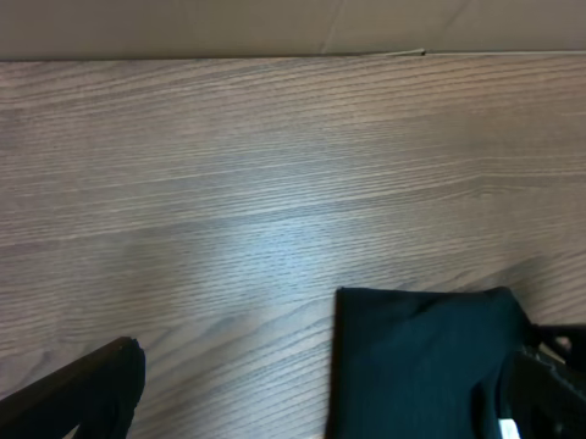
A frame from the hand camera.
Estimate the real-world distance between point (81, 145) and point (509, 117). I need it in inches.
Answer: 18 inches.
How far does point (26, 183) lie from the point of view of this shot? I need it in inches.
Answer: 14 inches.
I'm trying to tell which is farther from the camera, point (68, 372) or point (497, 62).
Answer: Point (497, 62).
